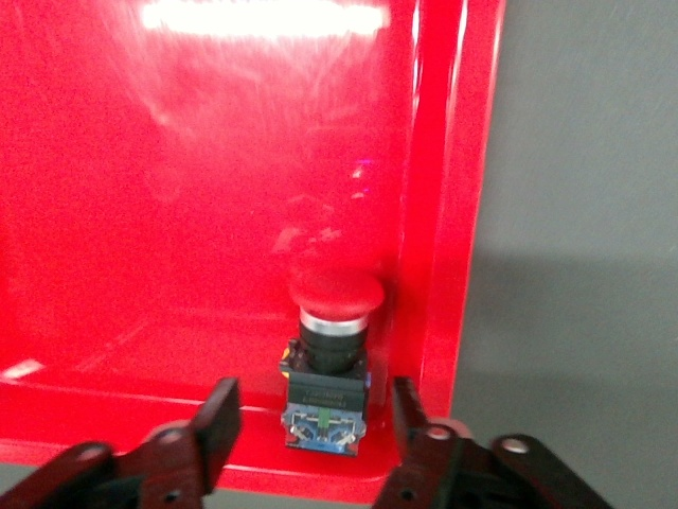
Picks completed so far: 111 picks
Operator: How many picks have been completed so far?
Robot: A total of 111 picks have been completed so far.
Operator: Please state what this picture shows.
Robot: The picture shows a push-button switch lying in a shiny container, with the dark jaws of a gripper positioned on either side of it.
Operator: Which is the closer of the two, the point at 77,302 or the red-capped button at 333,318?
Robot: The red-capped button at 333,318.
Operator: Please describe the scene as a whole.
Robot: A glossy red tray rests on a plain grey surface, and a bright light is reflected near the top of the tray. A push-button switch with a rounded red cap, a silver collar and a dark body lies inside it. Two dark gripper fingers extend into view from the bottom of the image.
Operator: How far apart, point to point, are the red-capped button at 333,318 and the point at 159,481? No need to be exact.
Robot: 9 cm.
Operator: Looking at this photo, what's the depth of the point at 398,148? No need to be exact.
Robot: 17 cm.
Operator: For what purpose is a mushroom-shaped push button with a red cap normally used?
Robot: Stopping a machine in an emergency.
Operator: What is the distance between the camera and the point at 159,481? No need to be exact.
Robot: 9 cm.
